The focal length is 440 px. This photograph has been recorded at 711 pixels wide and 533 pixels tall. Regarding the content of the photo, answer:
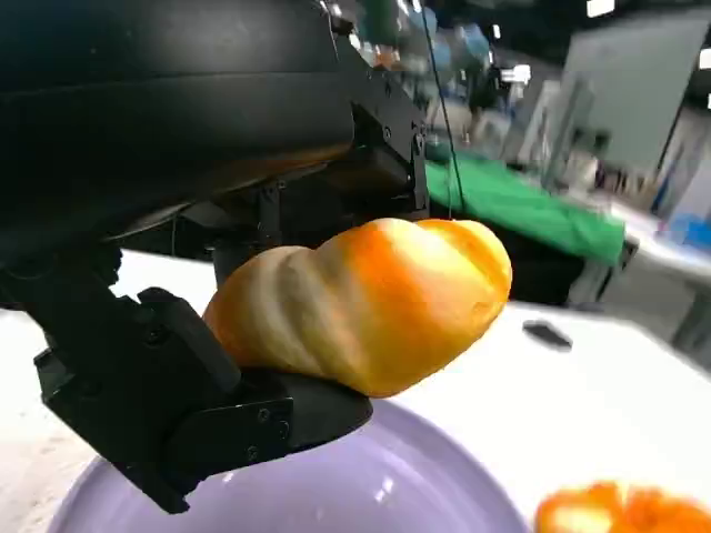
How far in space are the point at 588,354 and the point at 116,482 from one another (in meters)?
0.469

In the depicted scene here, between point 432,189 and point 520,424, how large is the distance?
50.1 centimetres

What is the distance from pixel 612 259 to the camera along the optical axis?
76.5cm

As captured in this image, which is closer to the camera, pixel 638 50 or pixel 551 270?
pixel 551 270

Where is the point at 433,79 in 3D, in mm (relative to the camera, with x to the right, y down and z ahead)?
(185, -486, 1116)

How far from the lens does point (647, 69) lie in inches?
41.25

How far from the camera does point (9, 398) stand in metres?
0.235

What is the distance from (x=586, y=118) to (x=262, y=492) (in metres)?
1.321

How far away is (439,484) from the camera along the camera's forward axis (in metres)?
0.247

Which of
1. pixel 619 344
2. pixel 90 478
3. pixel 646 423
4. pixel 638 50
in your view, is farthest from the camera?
pixel 638 50

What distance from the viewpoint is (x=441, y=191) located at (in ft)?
2.508

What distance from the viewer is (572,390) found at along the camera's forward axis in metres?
0.404

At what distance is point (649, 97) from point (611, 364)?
861 millimetres

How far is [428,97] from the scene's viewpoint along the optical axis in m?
1.160

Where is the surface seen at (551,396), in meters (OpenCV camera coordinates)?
(0.167, 0.114, 0.383)

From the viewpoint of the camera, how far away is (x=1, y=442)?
8.27 inches

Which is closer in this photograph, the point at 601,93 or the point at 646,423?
the point at 646,423

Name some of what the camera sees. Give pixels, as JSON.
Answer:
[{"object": "roll", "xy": [367, 303]}]
